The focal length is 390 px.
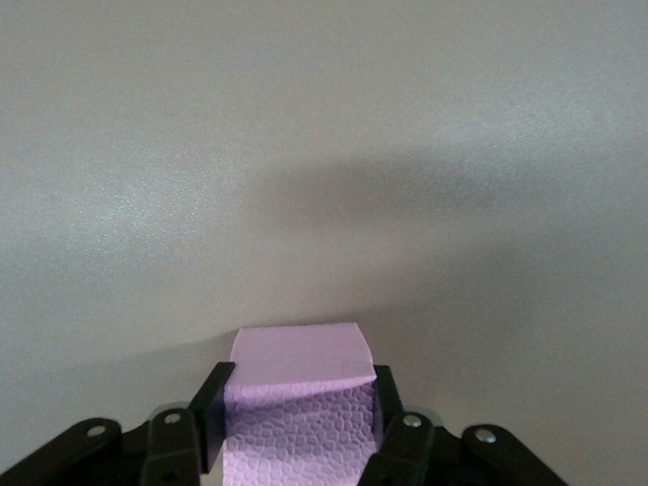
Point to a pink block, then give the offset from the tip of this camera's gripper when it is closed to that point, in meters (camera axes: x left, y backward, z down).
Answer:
[296,355], offset (0.002, 0.003, -0.018)

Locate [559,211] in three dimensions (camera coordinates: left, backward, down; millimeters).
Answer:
(-118, -199, -19)

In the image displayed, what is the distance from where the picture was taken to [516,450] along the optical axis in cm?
10.1

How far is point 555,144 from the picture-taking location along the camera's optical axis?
0.195 m

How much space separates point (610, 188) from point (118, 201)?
24.2 centimetres

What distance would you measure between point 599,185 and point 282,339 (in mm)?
177

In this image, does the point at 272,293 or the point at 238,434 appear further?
the point at 272,293

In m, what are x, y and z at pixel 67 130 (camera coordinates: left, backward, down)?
(0.117, -0.175, -0.053)

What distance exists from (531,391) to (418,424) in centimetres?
13.0

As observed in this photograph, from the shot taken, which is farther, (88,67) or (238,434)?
(88,67)

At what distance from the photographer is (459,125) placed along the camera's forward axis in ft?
0.622

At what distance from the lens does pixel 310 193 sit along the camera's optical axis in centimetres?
18.8

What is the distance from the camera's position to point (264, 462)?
139 millimetres

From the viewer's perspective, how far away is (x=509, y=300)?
202mm

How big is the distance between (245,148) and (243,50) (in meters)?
0.044

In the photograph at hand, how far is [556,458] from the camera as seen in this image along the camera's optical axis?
214 millimetres

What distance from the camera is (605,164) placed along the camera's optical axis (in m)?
0.198

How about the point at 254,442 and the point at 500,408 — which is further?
the point at 500,408
